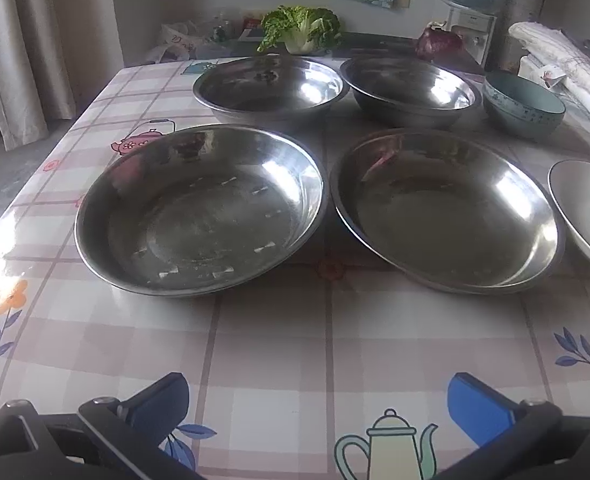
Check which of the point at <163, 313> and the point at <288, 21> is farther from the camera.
the point at <288, 21>
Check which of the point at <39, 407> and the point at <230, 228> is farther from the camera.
the point at <230, 228>
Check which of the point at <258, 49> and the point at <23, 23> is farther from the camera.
the point at <23, 23>
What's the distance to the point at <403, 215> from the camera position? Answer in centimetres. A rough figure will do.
roughly 33 centimeters
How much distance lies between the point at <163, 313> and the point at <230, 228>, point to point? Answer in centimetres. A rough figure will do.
roughly 9 centimeters
